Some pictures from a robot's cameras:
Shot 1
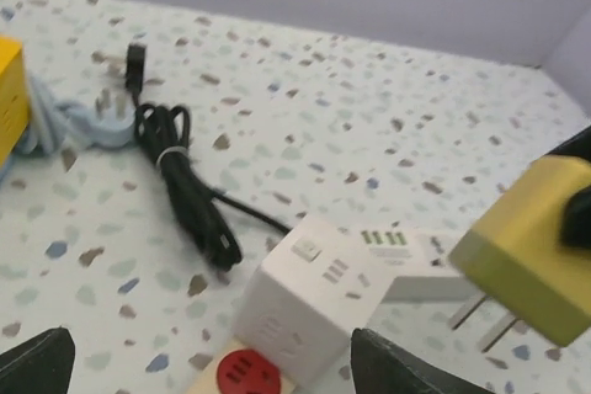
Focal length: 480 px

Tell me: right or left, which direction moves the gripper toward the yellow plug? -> right
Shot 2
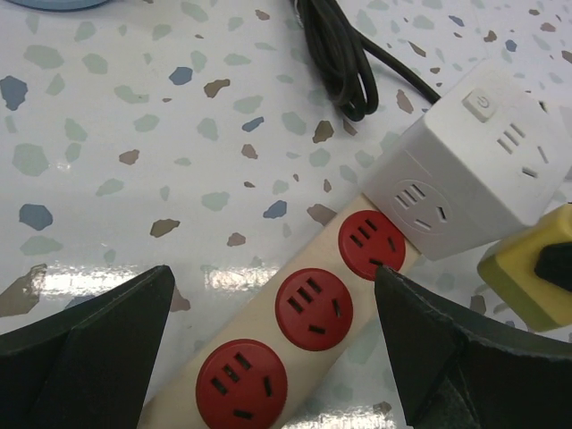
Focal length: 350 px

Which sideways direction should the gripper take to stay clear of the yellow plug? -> left
